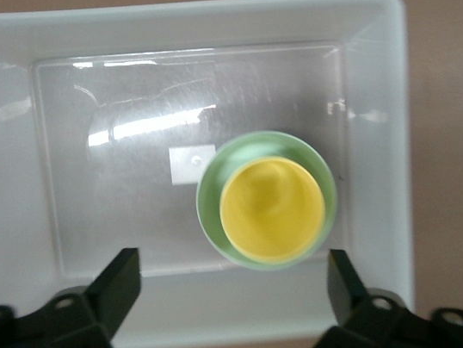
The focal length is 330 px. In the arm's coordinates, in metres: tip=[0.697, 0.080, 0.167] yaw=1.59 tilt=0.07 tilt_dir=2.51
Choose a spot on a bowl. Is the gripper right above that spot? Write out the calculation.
Bowl: at (208, 196)
Spot straight below the gripper: (237, 218)
Offset right in the image ≈ -0.024 m
Offset up in the image ≈ 0.014 m
Image right, in the arm's axes = (cos(yaw), sin(yaw)) = (cos(1.59), sin(1.59)) = (-0.019, 1.000)
Image up, in the arm's axes = (-sin(yaw), cos(yaw)) = (-1.000, -0.019)
Move = offset right * image right + offset up * image up = -0.024 * (-0.019, 1.000) + 0.014 * (-1.000, -0.019) = (-0.014, -0.024) m
Goal = tip + move = (0.697, 0.080) + (-0.014, -0.024) = (0.683, 0.056) m
Distance to move = sqrt((-0.014)^2 + (-0.024)^2) = 0.028 m
Lined up (within 0.02 m)? 0.028 >= 0.02, so no
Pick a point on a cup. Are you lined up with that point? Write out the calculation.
Cup: at (271, 208)
Spot straight below the gripper: (237, 218)
Offset right in the image ≈ 0.031 m
Offset up in the image ≈ -0.004 m
Image right, in the arm's axes = (cos(yaw), sin(yaw)) = (cos(1.59), sin(1.59)) = (-0.019, 1.000)
Image up, in the arm's axes = (-sin(yaw), cos(yaw)) = (-1.000, -0.019)
Move = offset right * image right + offset up * image up = 0.031 * (-0.019, 1.000) + (-0.004) * (-1.000, -0.019) = (0.003, 0.031) m
Goal = tip + move = (0.697, 0.080) + (0.003, 0.031) = (0.700, 0.111) m
Distance to move = sqrt(0.003^2 + 0.031^2) = 0.031 m
Lined up (within 0.02 m)? 0.031 >= 0.02, so no
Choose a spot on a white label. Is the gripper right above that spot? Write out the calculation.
White label: at (190, 164)
Spot straight below the gripper: (237, 218)
Offset right in the image ≈ -0.046 m
Offset up in the image ≈ 0.038 m
Image right, in the arm's axes = (cos(yaw), sin(yaw)) = (cos(1.59), sin(1.59)) = (-0.019, 1.000)
Image up, in the arm's axes = (-sin(yaw), cos(yaw)) = (-1.000, -0.019)
Move = offset right * image right + offset up * image up = -0.046 * (-0.019, 1.000) + 0.038 * (-1.000, -0.019) = (-0.037, -0.047) m
Goal = tip + move = (0.697, 0.080) + (-0.037, -0.047) = (0.660, 0.033) m
Distance to move = sqrt((-0.037)^2 + (-0.047)^2) = 0.060 m
Lined up (within 0.02 m)? 0.060 >= 0.02, so no
